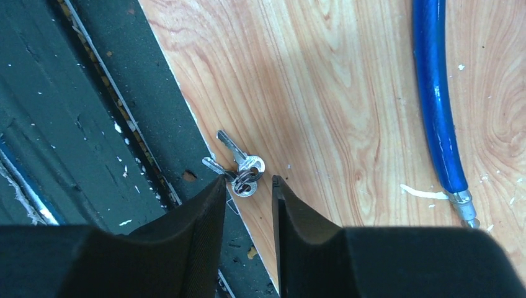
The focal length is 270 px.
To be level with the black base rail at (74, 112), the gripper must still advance 2.2 cm.
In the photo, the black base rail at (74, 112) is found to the left of the gripper.
